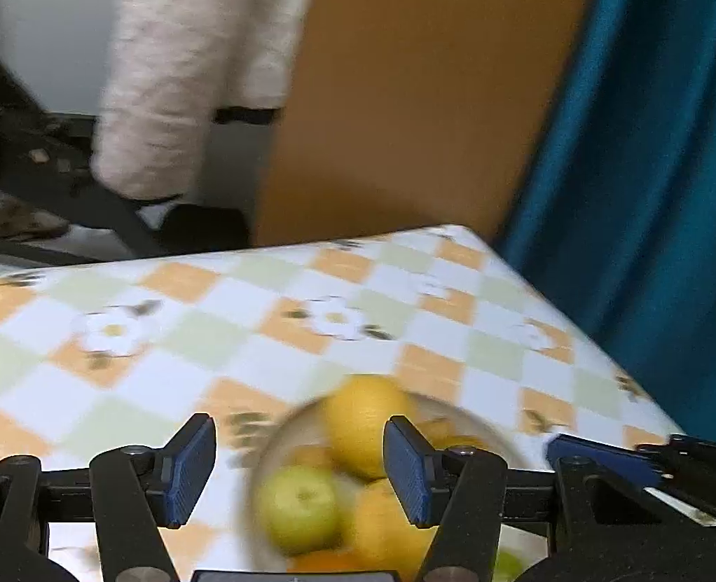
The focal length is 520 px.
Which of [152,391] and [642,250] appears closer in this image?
[152,391]

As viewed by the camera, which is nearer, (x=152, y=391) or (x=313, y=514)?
(x=313, y=514)

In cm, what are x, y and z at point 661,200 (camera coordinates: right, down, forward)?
(35.5, -10.5, 53.0)

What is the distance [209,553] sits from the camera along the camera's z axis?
240mm

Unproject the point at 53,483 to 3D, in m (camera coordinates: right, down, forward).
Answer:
(-0.060, 0.039, 0.087)

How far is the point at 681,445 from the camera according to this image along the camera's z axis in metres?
0.211

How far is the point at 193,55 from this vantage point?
624 millimetres

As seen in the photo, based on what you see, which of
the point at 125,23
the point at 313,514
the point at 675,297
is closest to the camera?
the point at 313,514

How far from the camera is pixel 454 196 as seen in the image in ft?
2.129

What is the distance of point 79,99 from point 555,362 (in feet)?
3.891

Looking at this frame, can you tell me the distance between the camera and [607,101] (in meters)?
0.544

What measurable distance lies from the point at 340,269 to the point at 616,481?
41.5 centimetres

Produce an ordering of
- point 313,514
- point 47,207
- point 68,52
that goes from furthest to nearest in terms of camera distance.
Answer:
point 68,52, point 47,207, point 313,514

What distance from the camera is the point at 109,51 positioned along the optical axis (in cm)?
103.6

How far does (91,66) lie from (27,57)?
0.591ft

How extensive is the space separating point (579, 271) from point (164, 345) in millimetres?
513

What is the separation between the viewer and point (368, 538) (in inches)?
8.68

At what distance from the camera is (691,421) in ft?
1.653

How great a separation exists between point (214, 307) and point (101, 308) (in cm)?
8.9

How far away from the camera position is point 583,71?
537 millimetres

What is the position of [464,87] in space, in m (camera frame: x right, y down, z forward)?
(0.127, -0.232, 0.565)

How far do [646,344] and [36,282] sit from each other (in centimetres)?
64.1

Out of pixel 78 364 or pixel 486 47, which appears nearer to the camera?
pixel 78 364
